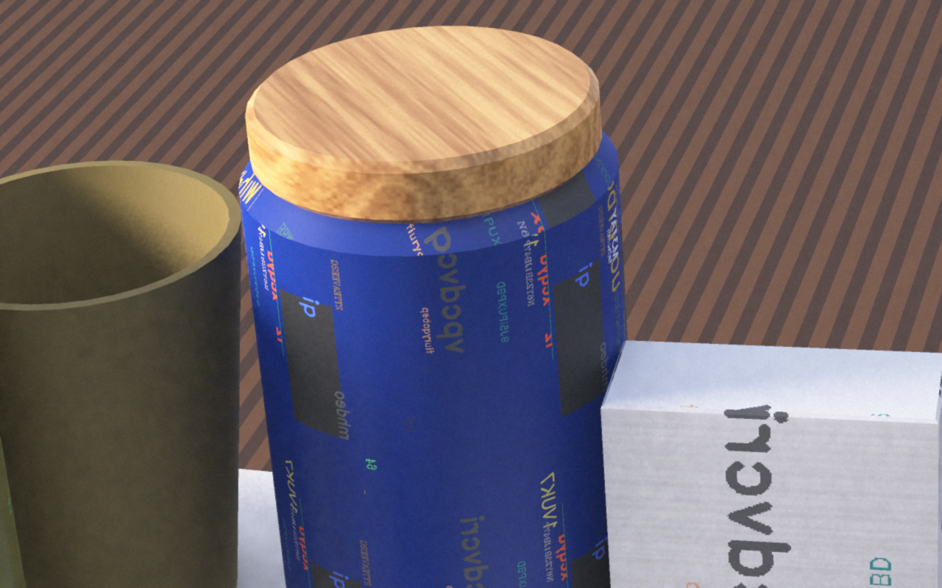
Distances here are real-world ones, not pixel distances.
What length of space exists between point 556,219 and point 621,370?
0.044m

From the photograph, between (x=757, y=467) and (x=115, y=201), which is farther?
(x=115, y=201)

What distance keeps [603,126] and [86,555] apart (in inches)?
73.19

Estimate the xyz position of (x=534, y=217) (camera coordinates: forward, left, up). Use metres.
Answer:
(0.618, -0.014, 0.017)

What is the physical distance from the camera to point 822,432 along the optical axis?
0.622m

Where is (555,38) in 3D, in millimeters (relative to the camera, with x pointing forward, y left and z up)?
(2721, -81, 245)

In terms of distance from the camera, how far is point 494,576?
65.0 cm

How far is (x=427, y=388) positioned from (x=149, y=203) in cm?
13.1

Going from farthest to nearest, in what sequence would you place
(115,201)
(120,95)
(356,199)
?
(120,95), (115,201), (356,199)

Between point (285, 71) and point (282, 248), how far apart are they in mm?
51

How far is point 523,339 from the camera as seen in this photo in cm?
62.6

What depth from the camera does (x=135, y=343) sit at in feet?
2.183

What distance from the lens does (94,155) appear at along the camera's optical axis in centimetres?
255.3

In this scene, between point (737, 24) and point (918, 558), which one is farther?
point (737, 24)

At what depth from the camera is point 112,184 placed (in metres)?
0.726

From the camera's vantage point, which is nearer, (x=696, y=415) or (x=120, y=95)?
(x=696, y=415)

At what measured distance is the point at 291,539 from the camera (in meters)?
0.672

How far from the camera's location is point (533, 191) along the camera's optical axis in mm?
617

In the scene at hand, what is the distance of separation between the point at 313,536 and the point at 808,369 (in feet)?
0.398

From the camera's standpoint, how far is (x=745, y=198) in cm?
238.1

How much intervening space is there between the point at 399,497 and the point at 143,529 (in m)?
0.085

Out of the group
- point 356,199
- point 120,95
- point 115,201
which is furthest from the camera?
point 120,95

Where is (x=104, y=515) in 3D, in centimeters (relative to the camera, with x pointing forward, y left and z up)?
(68.9, 8.9, -5.4)
